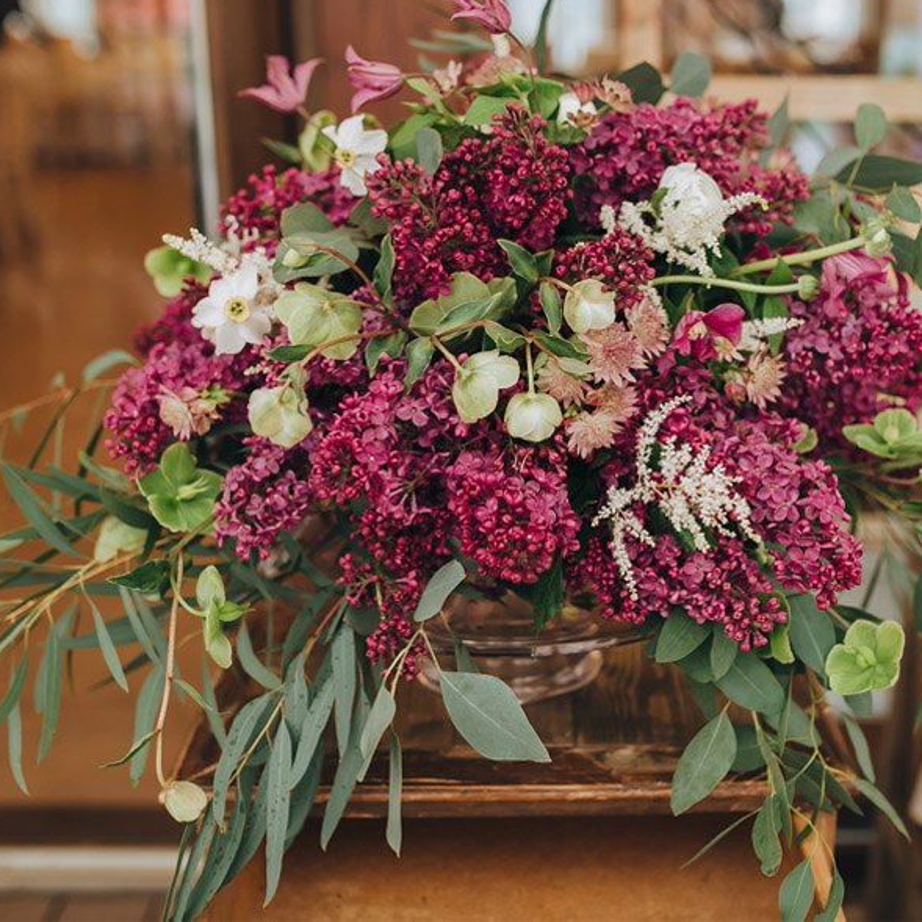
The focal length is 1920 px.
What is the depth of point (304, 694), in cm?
140.5
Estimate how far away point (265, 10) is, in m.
2.317
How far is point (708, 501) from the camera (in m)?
1.350
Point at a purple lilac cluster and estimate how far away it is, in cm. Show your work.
Location: (684, 141)
Endpoints: (572, 154), (803, 176)
Size in the image = √((803 - 572)² + (176 - 154)²) = 232 px
Actual size ≈ 17.7 cm
Distance from the camera = focal length × actual size / size in the image = 1920 × 17.7 / 232 = 146.5 cm
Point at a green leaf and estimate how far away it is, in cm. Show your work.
Location: (276, 810)
Endpoints: (268, 903), (280, 722)
Size in the image = √((280 - 268)² + (903 - 722)²) = 181 px
Actual size ≈ 13.0 cm
Distance from the camera = focal length × actual size / size in the image = 1920 × 13.0 / 181 = 137.9 cm
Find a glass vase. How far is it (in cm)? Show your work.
Location: (522, 644)
Endpoints: (426, 633), (644, 637)
Size in the image = √((644 - 426)² + (637 - 633)²) = 218 px
Actual size ≈ 17.8 cm
Distance from the camera = focal length × actual size / size in the image = 1920 × 17.8 / 218 = 156.8 cm
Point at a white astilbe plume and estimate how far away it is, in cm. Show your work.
Location: (673, 497)
Endpoints: (611, 536), (722, 468)
Size in the image = √((722 - 611)² + (536 - 468)²) = 130 px
Actual size ≈ 9.2 cm
Distance from the camera = focal length × actual size / size in the image = 1920 × 9.2 / 130 = 135.9 cm
